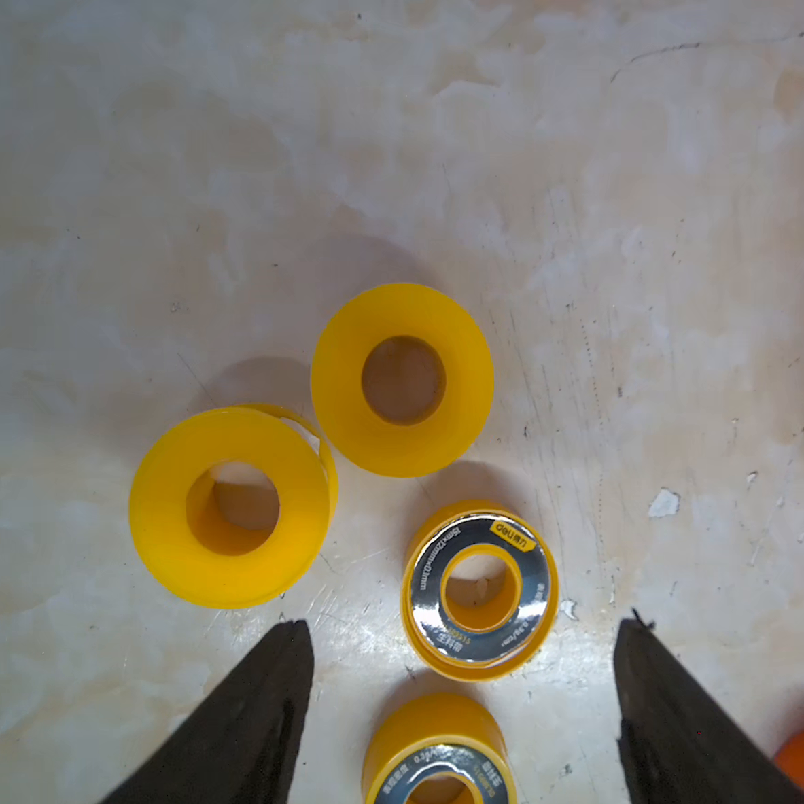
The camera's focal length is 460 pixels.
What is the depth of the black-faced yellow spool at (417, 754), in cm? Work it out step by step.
Physical size: about 4.9 cm
Opposite edges: (366, 754), (505, 754)
Apparent size = 505 - 366 = 139 px
Distance from the camera = focal length * physical size / apparent size = 460 * 4.9 / 139 = 16.2 cm
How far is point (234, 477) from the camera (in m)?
0.158
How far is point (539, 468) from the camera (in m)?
0.174
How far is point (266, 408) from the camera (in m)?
0.158
